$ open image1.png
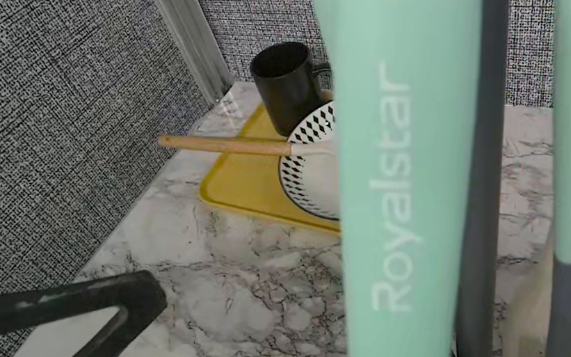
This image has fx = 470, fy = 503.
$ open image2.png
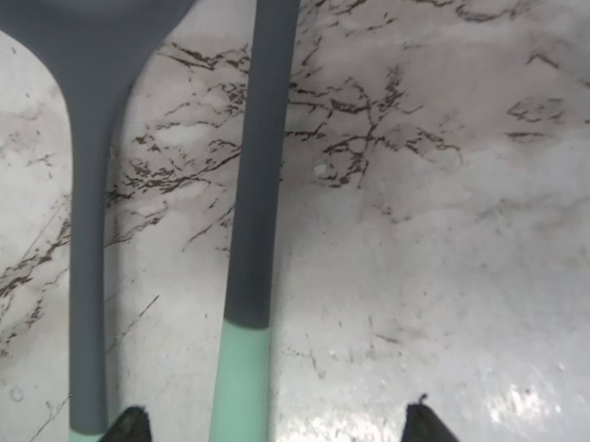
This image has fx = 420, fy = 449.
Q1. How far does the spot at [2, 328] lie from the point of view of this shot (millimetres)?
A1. 165

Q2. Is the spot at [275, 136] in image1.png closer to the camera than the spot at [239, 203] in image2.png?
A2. No

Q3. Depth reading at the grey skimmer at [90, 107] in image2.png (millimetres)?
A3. 133

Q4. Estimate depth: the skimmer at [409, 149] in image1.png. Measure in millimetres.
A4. 56

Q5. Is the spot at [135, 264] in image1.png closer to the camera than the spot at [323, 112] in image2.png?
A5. No

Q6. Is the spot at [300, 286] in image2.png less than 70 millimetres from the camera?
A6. No

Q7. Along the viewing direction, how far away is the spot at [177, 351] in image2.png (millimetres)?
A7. 153

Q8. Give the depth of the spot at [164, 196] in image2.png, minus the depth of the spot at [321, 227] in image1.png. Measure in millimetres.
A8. -419

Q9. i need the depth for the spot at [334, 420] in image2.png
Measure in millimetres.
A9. 145

